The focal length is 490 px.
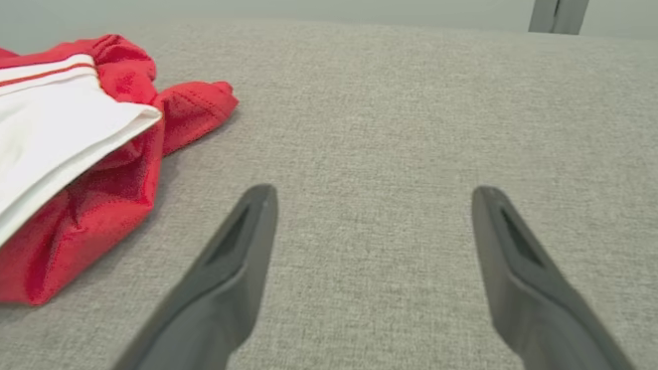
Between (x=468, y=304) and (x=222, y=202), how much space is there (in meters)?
0.123

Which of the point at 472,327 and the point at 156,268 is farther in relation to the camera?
the point at 156,268

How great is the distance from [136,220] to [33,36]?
2.398 feet

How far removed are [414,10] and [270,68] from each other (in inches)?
16.17

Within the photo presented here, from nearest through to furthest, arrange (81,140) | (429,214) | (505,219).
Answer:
1. (505,219)
2. (81,140)
3. (429,214)

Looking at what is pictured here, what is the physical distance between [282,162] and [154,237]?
73 mm

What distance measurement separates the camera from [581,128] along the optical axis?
27.1 cm

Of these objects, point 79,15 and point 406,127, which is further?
point 79,15

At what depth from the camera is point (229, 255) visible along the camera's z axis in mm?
86

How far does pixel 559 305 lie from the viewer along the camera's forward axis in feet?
0.236

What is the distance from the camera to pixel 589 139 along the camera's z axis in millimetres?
263

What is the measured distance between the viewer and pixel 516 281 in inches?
3.06

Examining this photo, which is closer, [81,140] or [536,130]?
[81,140]

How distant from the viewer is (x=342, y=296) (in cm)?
19.6

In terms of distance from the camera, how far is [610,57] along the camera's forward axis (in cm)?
35.2

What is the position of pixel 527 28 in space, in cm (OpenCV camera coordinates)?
(28.4, -22.4, 67.3)

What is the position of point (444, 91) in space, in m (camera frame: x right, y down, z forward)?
(0.075, -0.060, 0.308)

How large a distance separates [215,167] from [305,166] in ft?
0.155

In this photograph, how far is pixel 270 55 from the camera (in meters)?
0.365

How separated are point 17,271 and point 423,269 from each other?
160 millimetres

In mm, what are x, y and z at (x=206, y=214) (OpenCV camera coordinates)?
(-57, 14, 233)

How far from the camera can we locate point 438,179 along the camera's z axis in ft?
0.794

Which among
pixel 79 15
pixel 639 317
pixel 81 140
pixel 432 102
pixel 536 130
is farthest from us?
pixel 79 15
